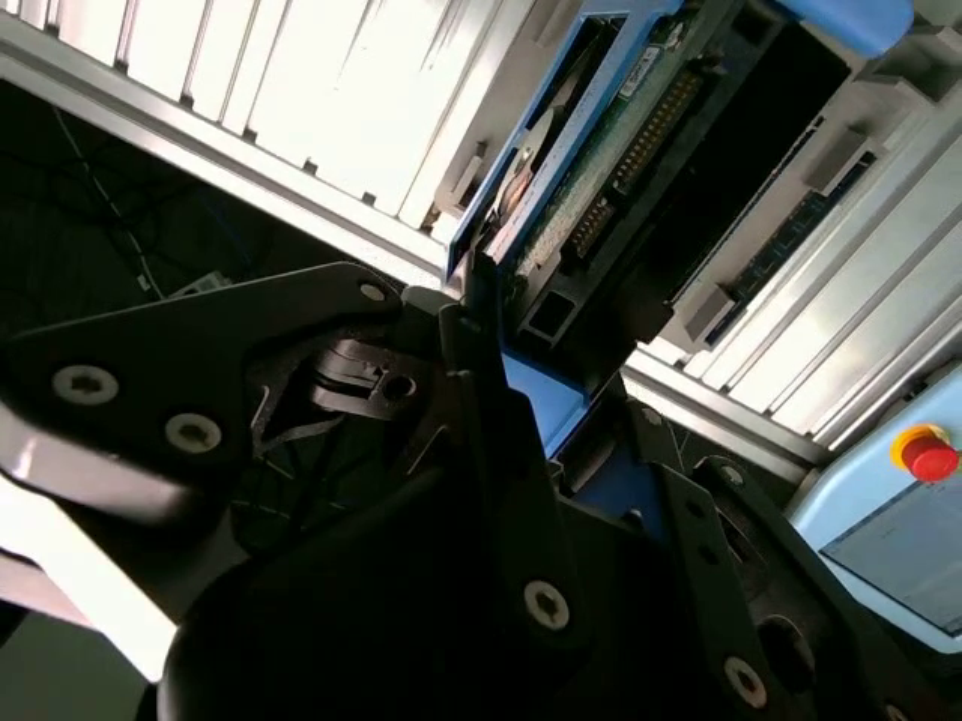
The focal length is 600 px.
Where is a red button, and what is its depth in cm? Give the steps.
Position in the image: (929, 458)
Opposite edges: (913, 475), (945, 443)
Size in pixels = √((945 − 913)² + (475 − 443)²) = 45 px
Real size ≈ 2.8 cm
Distance = focal length × real size ÷ size in pixels = 600 × 2.8 ÷ 45 = 37.3 cm
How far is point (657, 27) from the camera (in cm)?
12.9
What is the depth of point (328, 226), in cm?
38.3
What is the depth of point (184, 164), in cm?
36.8
